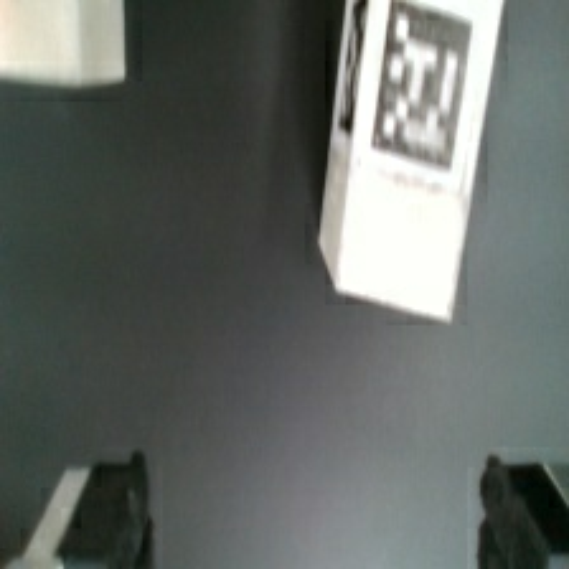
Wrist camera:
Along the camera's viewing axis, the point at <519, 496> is 75 mm out.
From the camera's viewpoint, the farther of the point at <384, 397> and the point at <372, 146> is the point at <384, 397>.
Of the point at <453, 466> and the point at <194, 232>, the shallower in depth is the point at <194, 232>.
